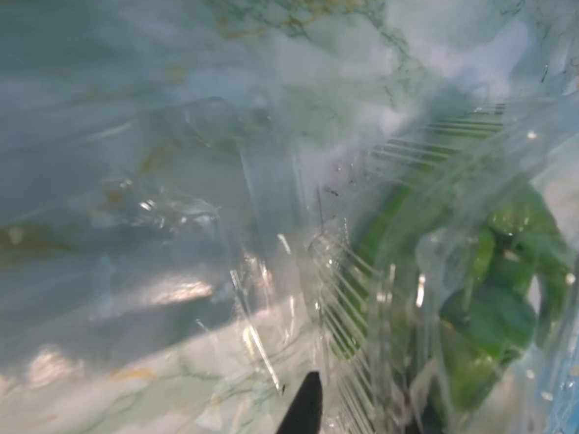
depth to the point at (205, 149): 8.5 centimetres
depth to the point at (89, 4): 6.7 centimetres
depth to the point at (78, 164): 7.5 centimetres
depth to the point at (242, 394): 11.8 centimetres
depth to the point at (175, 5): 7.2 centimetres
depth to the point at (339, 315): 12.4 centimetres
